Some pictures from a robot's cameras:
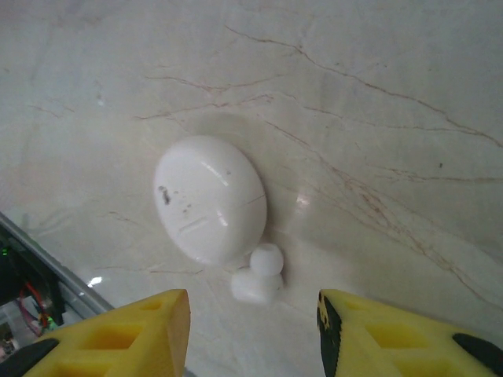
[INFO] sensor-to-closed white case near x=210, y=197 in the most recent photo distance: 10 cm
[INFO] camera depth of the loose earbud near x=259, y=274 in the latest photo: 11 cm
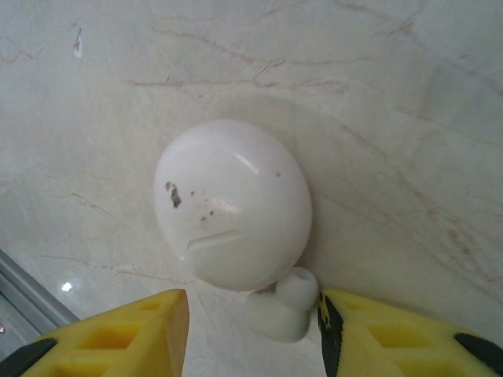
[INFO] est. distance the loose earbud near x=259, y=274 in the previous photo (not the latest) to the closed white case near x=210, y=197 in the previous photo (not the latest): 4 cm
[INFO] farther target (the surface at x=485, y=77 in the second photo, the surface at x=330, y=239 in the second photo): the surface at x=330, y=239 in the second photo
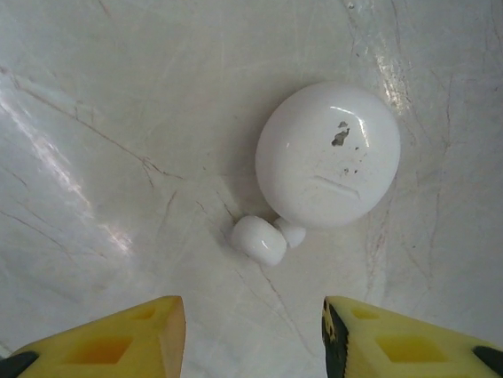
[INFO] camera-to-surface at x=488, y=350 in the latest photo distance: 6 cm
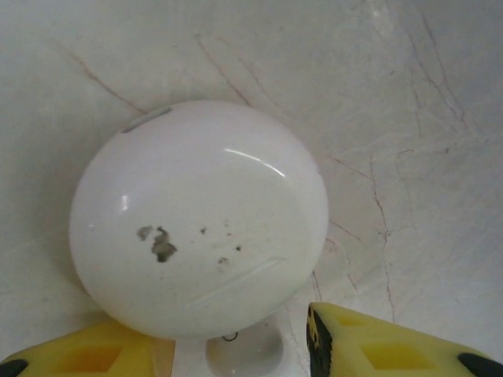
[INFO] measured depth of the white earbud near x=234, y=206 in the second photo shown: 8 cm
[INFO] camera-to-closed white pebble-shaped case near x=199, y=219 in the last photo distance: 6 cm
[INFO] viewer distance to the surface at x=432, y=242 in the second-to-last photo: 16 cm
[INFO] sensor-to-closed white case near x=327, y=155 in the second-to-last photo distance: 10 cm
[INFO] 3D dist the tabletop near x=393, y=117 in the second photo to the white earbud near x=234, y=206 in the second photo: 4 cm
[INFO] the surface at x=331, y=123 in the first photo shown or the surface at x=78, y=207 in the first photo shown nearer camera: the surface at x=331, y=123 in the first photo shown
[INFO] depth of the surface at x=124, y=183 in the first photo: 17 cm
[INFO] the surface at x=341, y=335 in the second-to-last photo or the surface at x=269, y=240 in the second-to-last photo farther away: the surface at x=269, y=240 in the second-to-last photo
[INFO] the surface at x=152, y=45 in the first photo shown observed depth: 13 cm
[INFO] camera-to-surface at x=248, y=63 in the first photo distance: 10 cm
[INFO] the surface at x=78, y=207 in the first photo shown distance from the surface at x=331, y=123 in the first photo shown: 21 cm
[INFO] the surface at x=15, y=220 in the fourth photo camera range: 7 cm
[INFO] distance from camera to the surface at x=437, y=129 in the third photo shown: 14 cm
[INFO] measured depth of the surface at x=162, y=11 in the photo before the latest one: 9 cm
